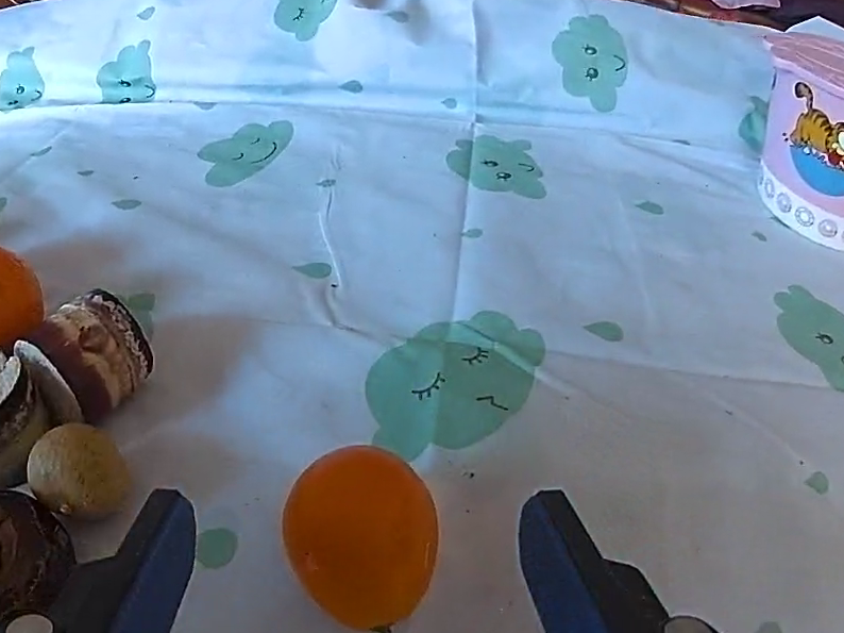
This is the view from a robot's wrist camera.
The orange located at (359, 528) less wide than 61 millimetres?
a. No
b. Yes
b
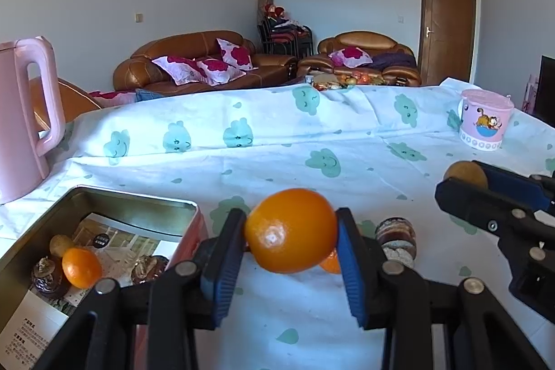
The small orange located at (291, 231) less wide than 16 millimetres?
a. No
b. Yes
a
